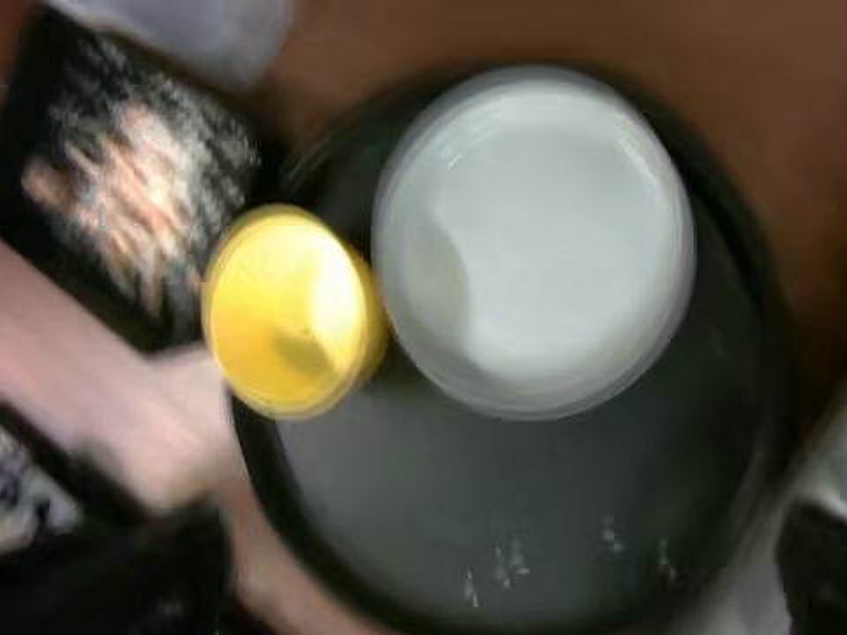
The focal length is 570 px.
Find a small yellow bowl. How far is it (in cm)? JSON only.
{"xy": [295, 323], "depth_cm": 40.1}
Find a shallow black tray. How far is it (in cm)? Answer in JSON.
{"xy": [408, 485], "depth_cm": 37.9}
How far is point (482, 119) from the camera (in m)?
0.35
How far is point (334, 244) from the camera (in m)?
0.34
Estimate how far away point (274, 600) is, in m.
0.42
